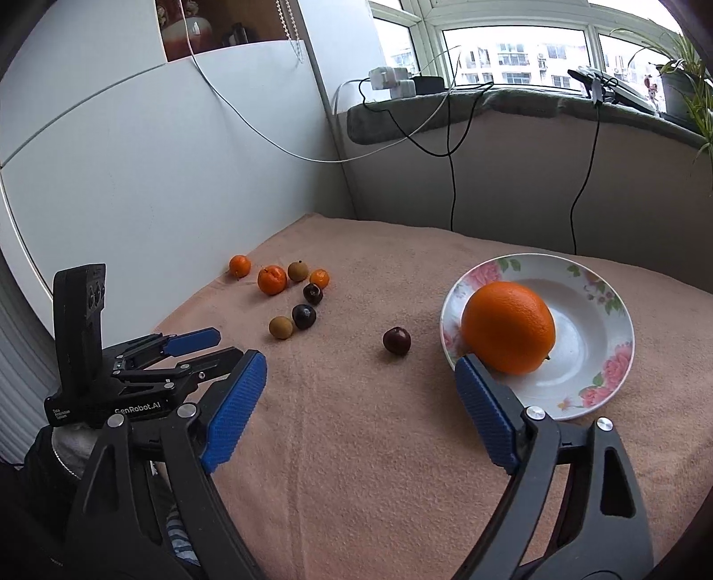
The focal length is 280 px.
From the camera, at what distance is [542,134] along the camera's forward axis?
308 mm

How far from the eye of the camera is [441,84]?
428mm

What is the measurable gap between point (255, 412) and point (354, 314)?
146 millimetres

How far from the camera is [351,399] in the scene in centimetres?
21.1

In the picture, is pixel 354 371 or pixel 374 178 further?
pixel 374 178

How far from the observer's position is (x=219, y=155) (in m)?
0.377

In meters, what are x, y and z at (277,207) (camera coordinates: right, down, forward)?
(-0.156, -0.144, 0.501)

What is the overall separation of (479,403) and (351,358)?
17.5cm

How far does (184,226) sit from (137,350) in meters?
0.250

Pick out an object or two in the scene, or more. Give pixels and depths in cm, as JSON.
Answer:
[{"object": "orange", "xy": [508, 327], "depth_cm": 16.0}, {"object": "lone plum", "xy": [397, 340], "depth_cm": 23.4}]

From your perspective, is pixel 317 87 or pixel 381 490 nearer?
pixel 381 490

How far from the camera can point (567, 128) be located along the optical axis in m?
0.274

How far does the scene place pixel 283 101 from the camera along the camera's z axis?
44.0 cm

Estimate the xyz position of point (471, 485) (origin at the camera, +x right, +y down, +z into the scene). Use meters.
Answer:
(0.073, 0.130, 0.129)

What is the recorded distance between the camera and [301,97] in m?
0.469

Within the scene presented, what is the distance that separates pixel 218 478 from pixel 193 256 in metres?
0.338

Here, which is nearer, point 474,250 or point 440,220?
point 474,250

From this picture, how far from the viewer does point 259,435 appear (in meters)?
0.196
